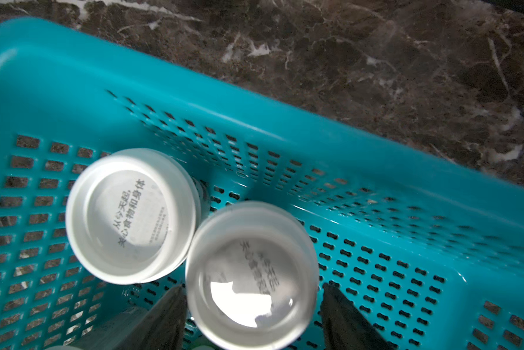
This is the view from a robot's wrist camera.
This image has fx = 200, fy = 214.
With pixel x growing to the right, is the gripper's x-coordinate larger or smaller than the neighbour cup located at 130,216's in the camera image? larger
Would tapping the neighbour cup located at 130,216 from the left move it closer to the middle of the image? yes
